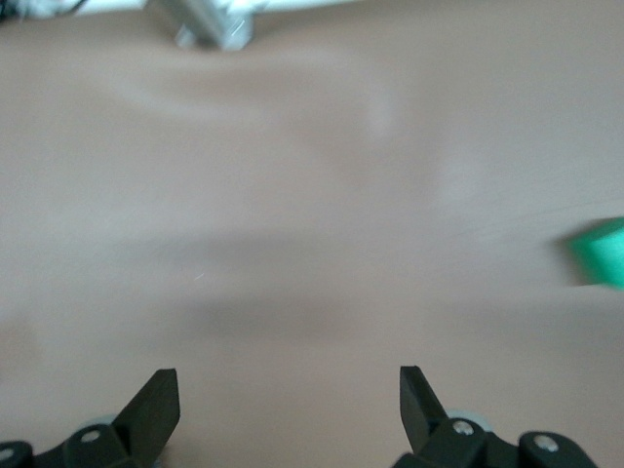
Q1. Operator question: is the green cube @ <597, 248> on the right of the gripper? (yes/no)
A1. Yes.

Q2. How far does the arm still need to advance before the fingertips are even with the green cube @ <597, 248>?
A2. About 6 inches.

